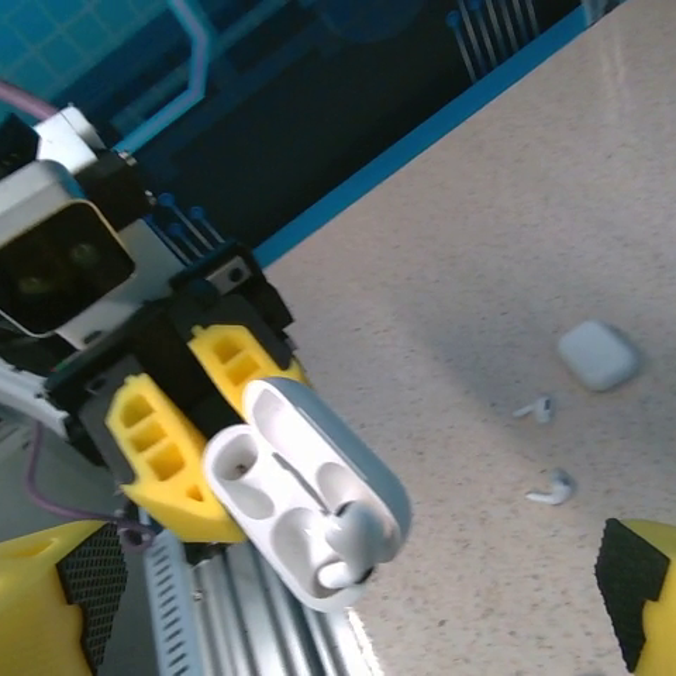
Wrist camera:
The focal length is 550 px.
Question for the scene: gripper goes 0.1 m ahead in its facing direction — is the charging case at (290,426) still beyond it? no
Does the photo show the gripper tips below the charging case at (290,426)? yes
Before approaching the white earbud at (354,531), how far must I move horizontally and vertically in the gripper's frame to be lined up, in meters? 0.001 m left, 0.025 m down
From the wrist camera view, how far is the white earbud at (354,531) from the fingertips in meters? approx. 0.038 m
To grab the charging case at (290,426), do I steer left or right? left
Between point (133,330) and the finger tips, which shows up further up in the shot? point (133,330)
